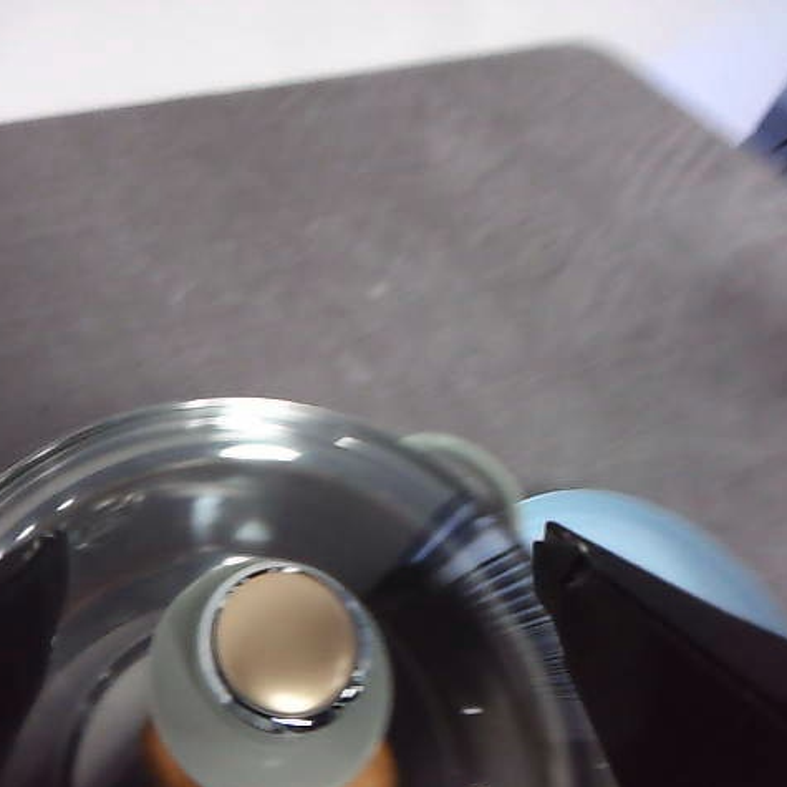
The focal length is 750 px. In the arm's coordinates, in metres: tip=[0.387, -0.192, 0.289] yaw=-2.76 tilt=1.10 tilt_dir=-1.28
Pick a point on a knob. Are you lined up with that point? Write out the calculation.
Knob: at (272, 665)
Spot straight below the gripper: (247, 719)
Error right in the picture ≈ 0.006 m
Error up in the picture ≈ 0.013 m
Picture right, in the arm's axes = (cos(yaw), sin(yaw)) = (cos(-2.76), sin(-2.76)) = (-0.928, -0.372)
Picture up, in the arm's axes = (-sin(yaw), cos(yaw)) = (0.372, -0.928)
Move = error right * picture right + error up * picture up = 0.006 * (-0.928, -0.372) + 0.013 * (0.372, -0.928) = (-0.001, -0.014) m
Goal = tip + move = (0.387, -0.192) + (-0.001, -0.014) = (0.386, -0.206) m
Length of the move = sqrt((-0.001)^2 + (-0.014)^2) = 0.014 m
Lined up (within 0.02 m)? 0.014 < 0.02, so yes
